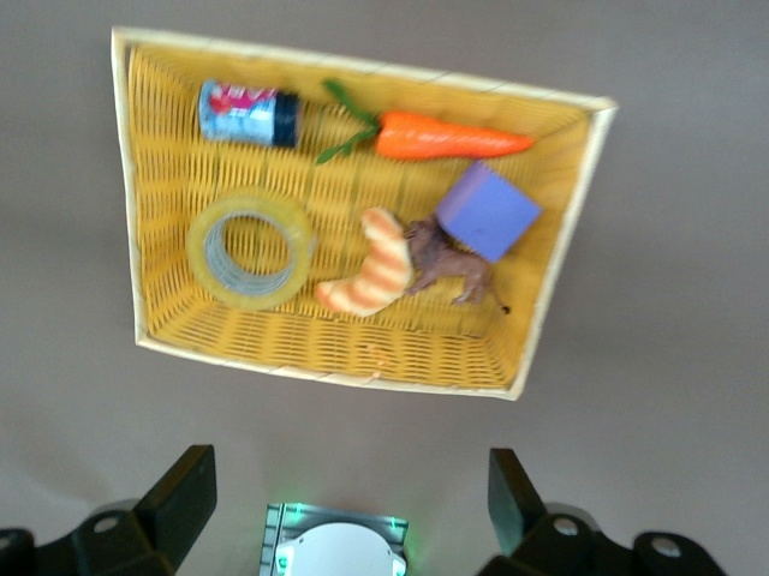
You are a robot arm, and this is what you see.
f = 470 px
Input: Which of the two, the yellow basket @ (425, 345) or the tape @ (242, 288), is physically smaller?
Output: the tape
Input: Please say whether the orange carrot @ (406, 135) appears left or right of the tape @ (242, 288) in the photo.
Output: right
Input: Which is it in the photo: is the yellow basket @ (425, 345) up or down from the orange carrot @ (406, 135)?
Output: down
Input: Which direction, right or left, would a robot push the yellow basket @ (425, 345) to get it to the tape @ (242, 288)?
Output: left
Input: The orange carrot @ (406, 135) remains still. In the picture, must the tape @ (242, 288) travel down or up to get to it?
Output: up
